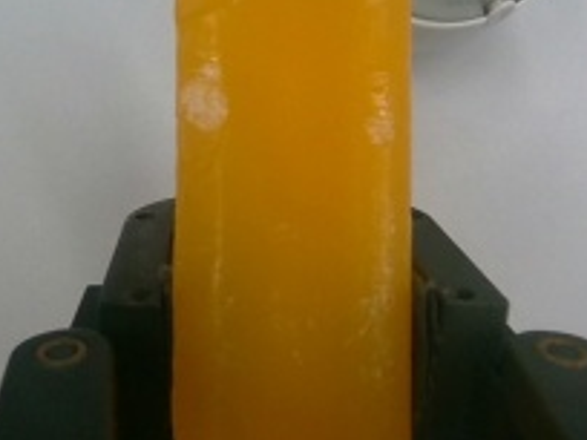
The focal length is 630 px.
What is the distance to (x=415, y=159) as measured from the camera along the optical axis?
0.779 ft

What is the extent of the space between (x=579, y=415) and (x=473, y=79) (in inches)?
7.91

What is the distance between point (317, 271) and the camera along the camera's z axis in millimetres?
79

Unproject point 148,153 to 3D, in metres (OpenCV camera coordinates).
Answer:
(-0.053, -0.024, 0.224)

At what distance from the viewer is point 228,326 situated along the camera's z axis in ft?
0.257

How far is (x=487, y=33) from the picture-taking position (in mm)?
251

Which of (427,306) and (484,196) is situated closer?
(427,306)

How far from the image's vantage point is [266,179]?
7.9 cm

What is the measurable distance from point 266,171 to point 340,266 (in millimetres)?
15

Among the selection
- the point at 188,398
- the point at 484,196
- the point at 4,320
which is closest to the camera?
the point at 188,398

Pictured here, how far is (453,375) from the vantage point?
0.260 ft

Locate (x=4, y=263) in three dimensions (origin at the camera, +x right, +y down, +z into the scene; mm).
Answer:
(-102, 15, 211)

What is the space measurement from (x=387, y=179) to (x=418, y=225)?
19mm

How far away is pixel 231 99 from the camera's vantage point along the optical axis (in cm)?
7.9

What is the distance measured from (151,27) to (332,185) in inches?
7.00

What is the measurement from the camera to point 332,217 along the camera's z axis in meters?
0.080

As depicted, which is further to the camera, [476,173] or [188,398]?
[476,173]
